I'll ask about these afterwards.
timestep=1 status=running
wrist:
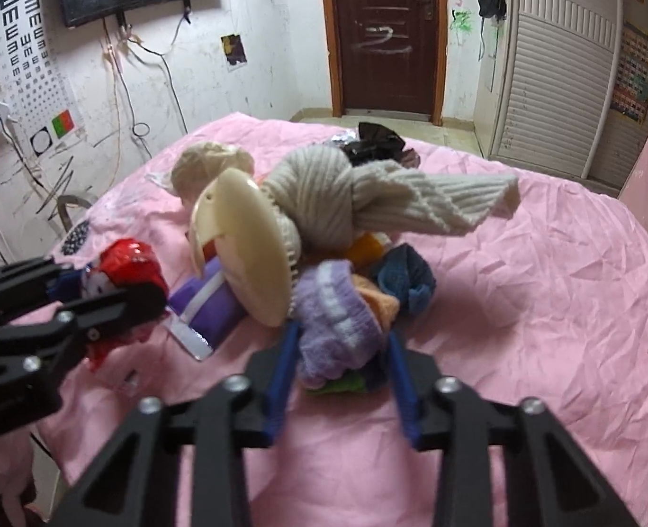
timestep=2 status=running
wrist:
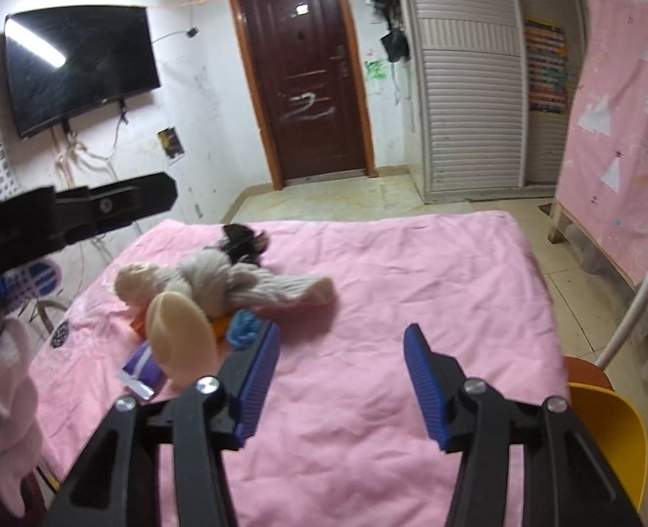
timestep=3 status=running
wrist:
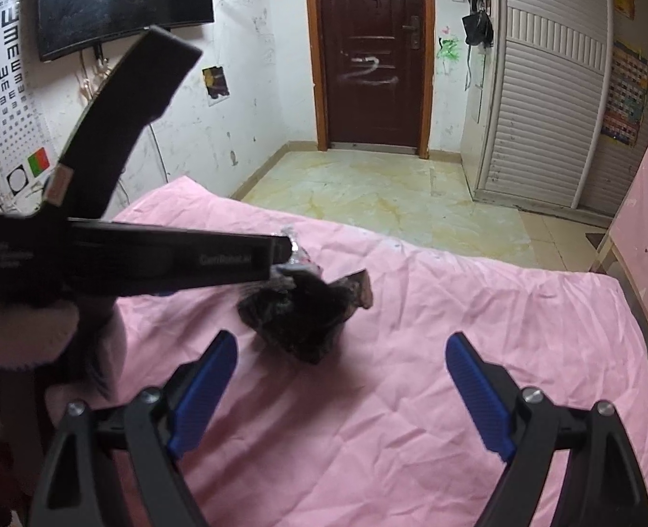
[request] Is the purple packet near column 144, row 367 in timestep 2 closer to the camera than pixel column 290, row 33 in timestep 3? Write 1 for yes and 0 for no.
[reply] 1
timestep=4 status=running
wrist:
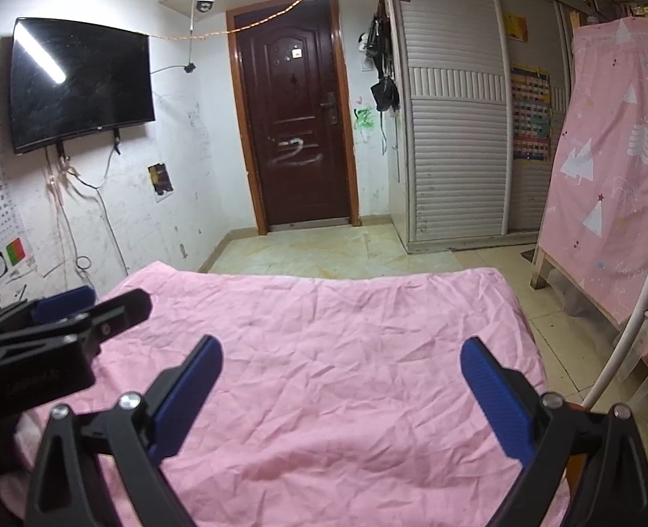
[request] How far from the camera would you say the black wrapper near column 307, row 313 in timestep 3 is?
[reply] 5.8 in
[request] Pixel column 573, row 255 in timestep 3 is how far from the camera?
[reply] 47.3 in
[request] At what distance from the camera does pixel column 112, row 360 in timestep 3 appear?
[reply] 3.9 in
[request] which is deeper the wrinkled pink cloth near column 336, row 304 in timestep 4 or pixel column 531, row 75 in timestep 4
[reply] pixel column 531, row 75 in timestep 4
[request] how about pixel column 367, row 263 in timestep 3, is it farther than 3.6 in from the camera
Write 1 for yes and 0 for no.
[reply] 1
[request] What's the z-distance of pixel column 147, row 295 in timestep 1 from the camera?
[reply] 4.3 in
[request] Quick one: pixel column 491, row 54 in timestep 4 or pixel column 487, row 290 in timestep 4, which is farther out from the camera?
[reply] pixel column 491, row 54 in timestep 4
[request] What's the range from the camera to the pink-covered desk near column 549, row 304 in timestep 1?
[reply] 5.3 in
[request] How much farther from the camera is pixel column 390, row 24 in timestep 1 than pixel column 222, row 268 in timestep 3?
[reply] 57.8 in
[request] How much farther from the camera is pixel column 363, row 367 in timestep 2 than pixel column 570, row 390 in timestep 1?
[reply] 3.8 in
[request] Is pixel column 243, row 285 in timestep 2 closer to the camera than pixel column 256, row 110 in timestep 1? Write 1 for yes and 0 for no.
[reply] 1
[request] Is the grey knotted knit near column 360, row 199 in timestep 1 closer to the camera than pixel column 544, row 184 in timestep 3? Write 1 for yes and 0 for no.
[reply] 1
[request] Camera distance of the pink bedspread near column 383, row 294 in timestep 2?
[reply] 9.5 in
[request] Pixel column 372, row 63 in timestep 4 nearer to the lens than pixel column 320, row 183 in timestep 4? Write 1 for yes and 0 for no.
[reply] 1
